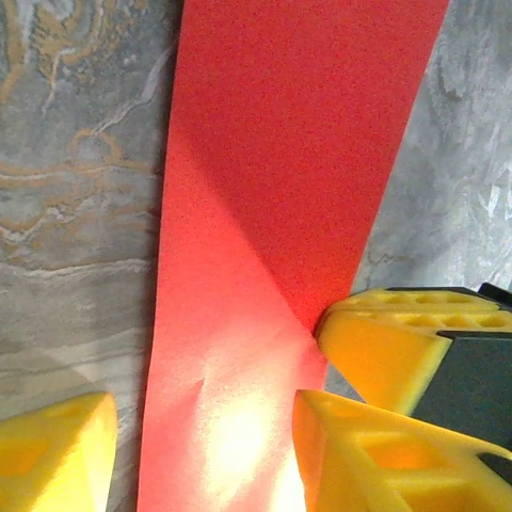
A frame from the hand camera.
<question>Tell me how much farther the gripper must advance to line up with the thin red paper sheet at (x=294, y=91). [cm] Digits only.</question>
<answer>3.7</answer>
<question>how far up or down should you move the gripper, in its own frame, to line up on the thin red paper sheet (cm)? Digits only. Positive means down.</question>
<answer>-6.4</answer>
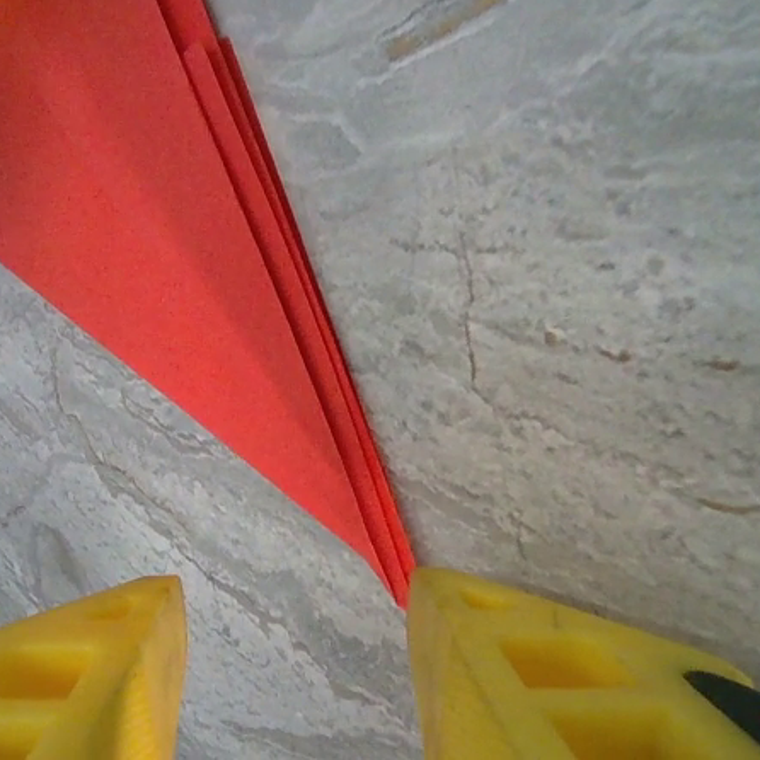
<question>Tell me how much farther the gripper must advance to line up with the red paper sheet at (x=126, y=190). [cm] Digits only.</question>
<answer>5.9</answer>
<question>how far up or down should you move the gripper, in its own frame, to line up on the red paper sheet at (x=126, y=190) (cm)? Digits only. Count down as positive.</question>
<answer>-4.6</answer>
